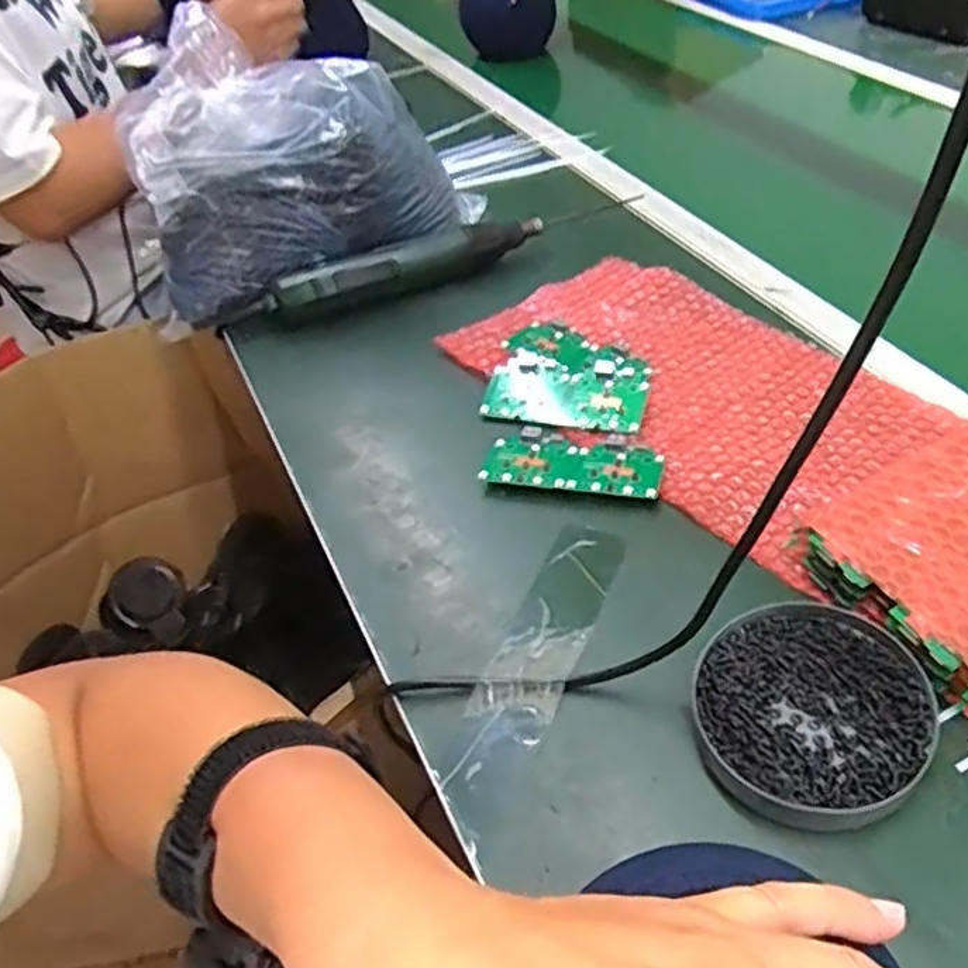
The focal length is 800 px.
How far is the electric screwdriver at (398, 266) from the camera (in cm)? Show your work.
Opposite edges: (208, 325), (546, 227)
Actual size across the view ≈ 30.8 cm
Apparent size = sqrt((546 - 208)^2 + (325 - 227)^2) = 352 px
Depth = focal length * actual size / apparent size = 800 * 30.8 / 352 = 70.0 cm
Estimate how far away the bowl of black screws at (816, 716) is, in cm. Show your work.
Opposite edges: (691, 713), (938, 713)
Actual size across the view ≈ 12.2 cm
Apparent size = 938 - 691 = 247 px
Depth = focal length * actual size / apparent size = 800 * 12.2 / 247 = 39.5 cm
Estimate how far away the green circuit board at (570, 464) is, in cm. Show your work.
Opposite edges: (486, 455), (663, 474)
Actual size across the view ≈ 11.8 cm
Apparent size = sqrt((663 - 486)^2 + (474 - 455)^2) = 178 px
Depth = focal length * actual size / apparent size = 800 * 11.8 / 178 = 53.0 cm
